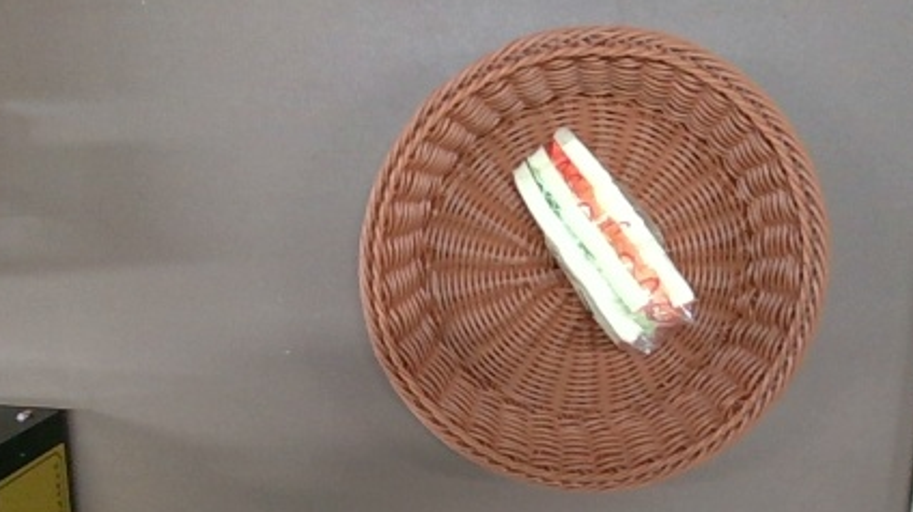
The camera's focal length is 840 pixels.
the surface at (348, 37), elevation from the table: 0.0 centimetres
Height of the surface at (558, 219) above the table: 7.1 centimetres
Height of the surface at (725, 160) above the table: 1.8 centimetres
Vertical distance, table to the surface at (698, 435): 4.7 centimetres
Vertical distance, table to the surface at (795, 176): 6.0 centimetres
